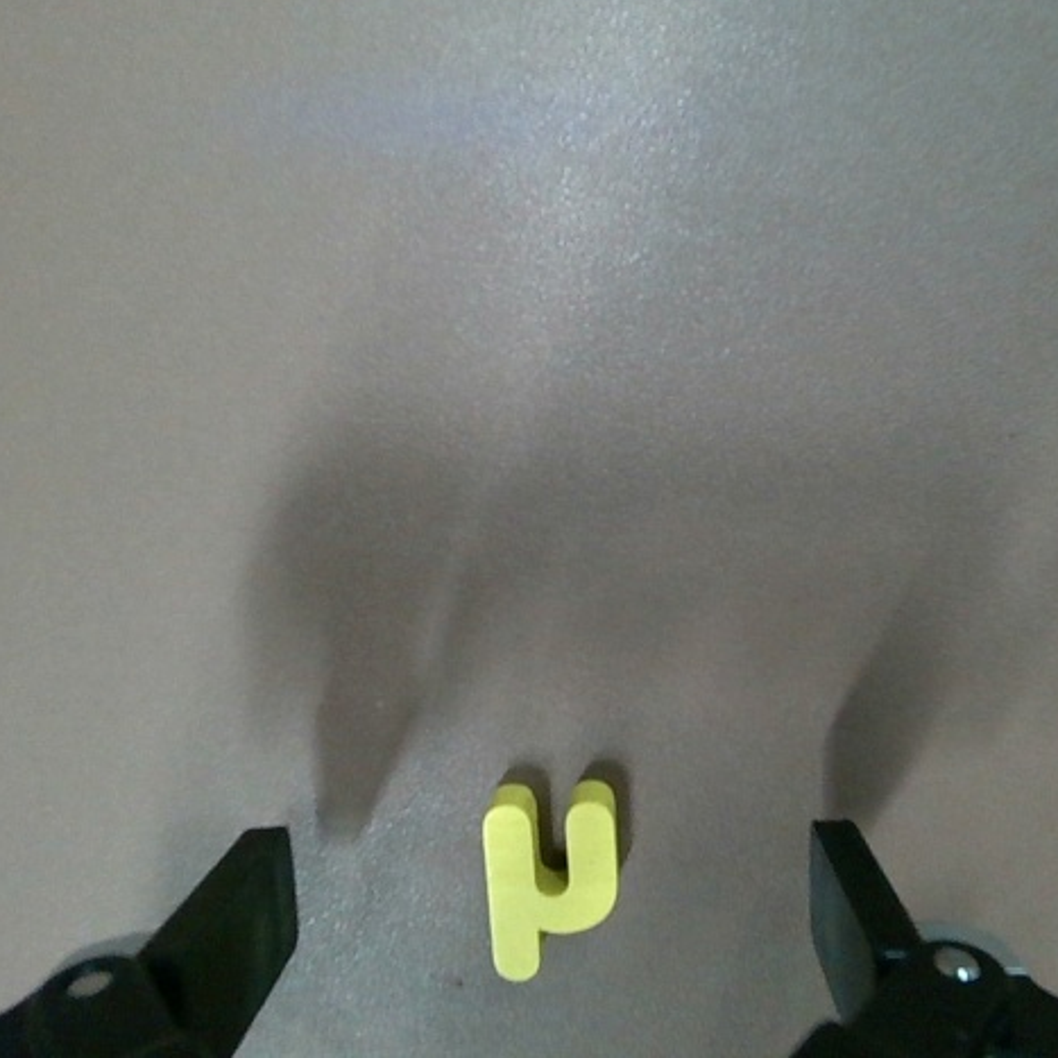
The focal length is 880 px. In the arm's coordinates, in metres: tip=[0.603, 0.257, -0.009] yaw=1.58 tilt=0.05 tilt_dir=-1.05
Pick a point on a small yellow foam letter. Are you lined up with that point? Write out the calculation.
Small yellow foam letter: at (547, 873)
Where the gripper would land: (554, 837)
Offset right in the picture ~ -0.001 m
Offset up in the picture ~ -0.003 m
Picture right, in the arm's axes = (cos(yaw), sin(yaw)) = (cos(1.58), sin(1.58)) = (-0.009, 1.000)
Picture up, in the arm's axes = (-sin(yaw), cos(yaw)) = (-1.000, -0.009)
Move = offset right * picture right + offset up * picture up = -0.001 * (-0.009, 1.000) + (-0.003) * (-1.000, -0.009) = (0.003, -0.001) m
Target = tip + move = (0.603, 0.257) + (0.003, -0.001) = (0.606, 0.256) m
Length of the move = sqrt(0.003**2 + (-0.001)**2) = 0.003 m
Lined up (within 0.02 m)? 0.003 < 0.02, so yes
